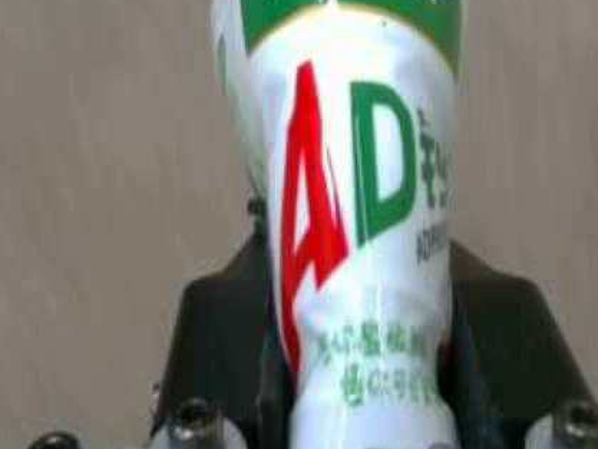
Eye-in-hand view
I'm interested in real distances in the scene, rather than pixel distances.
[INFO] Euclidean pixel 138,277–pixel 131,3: 8cm
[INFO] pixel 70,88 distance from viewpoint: 28cm
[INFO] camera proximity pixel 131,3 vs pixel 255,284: Pixel 255,284
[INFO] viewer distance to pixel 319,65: 11cm
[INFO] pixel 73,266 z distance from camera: 26cm
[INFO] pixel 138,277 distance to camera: 25cm
